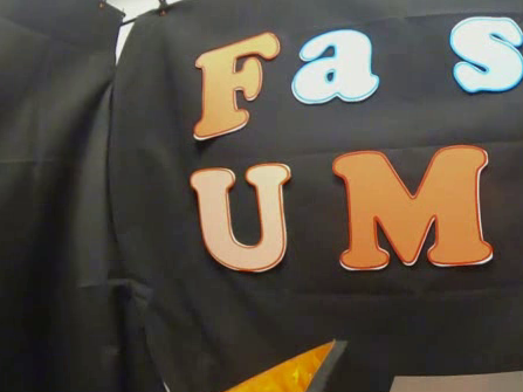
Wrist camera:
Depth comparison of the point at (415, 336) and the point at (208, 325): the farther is the point at (208, 325).
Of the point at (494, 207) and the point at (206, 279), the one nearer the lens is the point at (494, 207).
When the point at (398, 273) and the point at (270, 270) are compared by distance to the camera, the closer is the point at (398, 273).
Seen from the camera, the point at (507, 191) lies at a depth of 75 cm.
